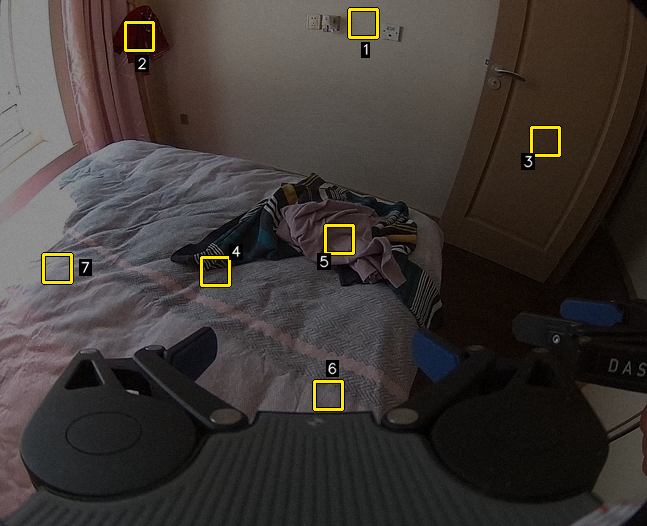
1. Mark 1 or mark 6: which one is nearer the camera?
mark 6
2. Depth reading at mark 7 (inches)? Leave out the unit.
23.6
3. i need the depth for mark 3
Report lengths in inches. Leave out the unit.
40.0
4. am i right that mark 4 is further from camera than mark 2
No
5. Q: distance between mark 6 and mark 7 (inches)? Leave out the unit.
30.0
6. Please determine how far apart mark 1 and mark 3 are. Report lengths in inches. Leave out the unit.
39.9
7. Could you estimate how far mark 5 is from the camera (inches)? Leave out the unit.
26.2
